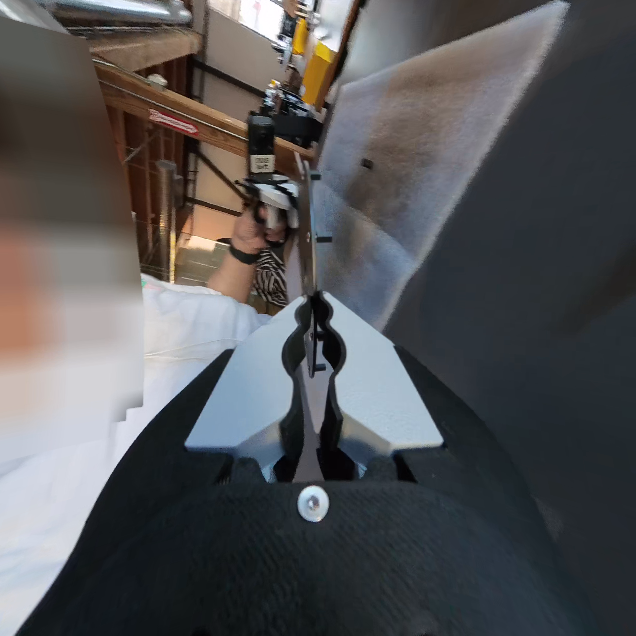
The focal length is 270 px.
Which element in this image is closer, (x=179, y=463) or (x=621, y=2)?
(x=179, y=463)

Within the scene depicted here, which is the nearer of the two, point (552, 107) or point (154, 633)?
point (154, 633)

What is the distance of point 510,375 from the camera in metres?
0.10

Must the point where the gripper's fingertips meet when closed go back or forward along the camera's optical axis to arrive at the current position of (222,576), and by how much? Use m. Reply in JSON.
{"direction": "back", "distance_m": 0.111}

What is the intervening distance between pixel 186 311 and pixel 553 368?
0.38m

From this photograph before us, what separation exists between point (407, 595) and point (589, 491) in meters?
0.07

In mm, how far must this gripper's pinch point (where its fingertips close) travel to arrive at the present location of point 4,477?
286

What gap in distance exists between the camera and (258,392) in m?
0.08

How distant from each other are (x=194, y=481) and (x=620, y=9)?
0.612 feet

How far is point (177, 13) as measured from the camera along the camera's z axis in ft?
15.77

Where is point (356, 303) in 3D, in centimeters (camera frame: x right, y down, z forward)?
(3.1, -1.1, 21.4)

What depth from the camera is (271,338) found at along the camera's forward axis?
0.326 ft

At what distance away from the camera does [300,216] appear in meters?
0.19

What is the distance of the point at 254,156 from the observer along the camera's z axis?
0.45m

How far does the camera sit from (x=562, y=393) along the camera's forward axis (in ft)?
0.27

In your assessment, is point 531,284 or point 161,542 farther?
point 531,284

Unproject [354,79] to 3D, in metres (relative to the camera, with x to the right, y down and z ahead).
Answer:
(0.044, -0.289, 0.324)

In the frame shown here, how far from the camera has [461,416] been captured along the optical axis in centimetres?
7.1

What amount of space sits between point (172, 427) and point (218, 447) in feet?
0.05

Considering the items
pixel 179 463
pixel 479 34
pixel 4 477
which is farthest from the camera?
pixel 4 477

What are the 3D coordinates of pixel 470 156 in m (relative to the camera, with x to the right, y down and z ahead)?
(0.075, -0.080, 0.132)

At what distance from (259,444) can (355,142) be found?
1.007 ft

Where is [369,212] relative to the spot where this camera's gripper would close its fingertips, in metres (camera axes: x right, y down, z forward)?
(0.044, -0.075, 0.068)

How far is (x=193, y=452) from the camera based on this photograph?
0.06 m

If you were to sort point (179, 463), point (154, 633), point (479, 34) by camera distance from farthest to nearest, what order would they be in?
point (479, 34), point (179, 463), point (154, 633)

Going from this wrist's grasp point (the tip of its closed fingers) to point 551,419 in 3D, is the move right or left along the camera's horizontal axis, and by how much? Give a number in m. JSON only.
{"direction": "right", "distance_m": 0.075}

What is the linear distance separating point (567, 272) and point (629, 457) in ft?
0.18
